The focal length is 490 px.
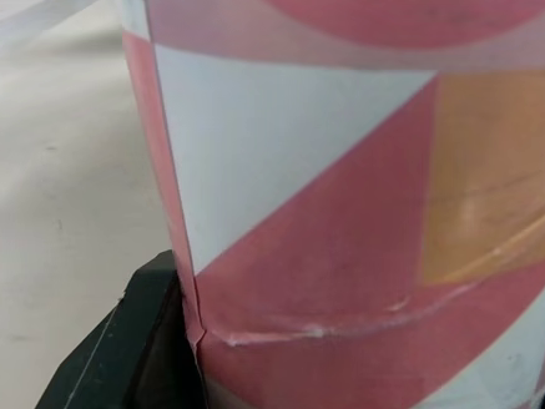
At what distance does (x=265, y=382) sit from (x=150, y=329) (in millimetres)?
17

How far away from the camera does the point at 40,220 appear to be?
180mm

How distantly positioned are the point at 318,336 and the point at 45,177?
7.14 inches

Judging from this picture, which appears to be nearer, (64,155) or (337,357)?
(337,357)

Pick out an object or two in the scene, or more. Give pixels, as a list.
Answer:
- tube (397, 160)

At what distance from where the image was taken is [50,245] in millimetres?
168

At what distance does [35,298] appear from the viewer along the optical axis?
0.480ft

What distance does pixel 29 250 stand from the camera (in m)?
0.17

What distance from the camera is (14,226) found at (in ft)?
0.58

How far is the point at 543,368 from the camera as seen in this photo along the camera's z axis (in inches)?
2.39

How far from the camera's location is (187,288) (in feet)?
0.21

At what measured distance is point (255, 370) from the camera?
0.200ft

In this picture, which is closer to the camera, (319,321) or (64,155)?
(319,321)

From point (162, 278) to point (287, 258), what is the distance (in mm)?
28

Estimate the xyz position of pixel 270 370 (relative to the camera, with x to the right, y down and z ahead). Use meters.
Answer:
(0.000, 0.020, 0.060)

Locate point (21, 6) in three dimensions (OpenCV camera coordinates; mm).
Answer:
(-248, -197, 513)
